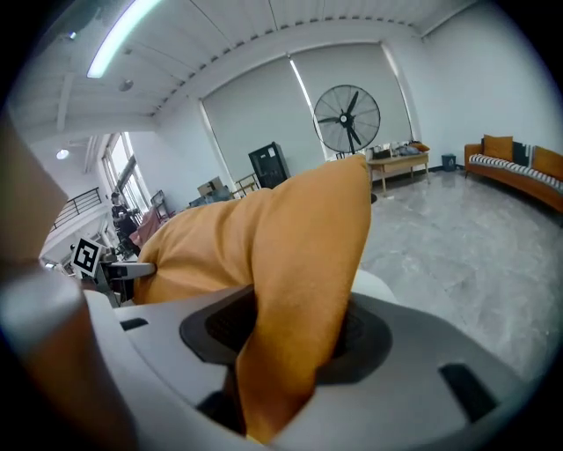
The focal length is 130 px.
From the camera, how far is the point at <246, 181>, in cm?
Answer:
211.9 cm
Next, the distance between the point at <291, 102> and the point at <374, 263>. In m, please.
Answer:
2.466 m
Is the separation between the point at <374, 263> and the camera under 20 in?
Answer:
no
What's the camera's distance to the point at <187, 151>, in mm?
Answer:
2073 mm
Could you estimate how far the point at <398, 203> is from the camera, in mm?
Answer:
1279 mm
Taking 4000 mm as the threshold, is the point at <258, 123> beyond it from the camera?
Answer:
no
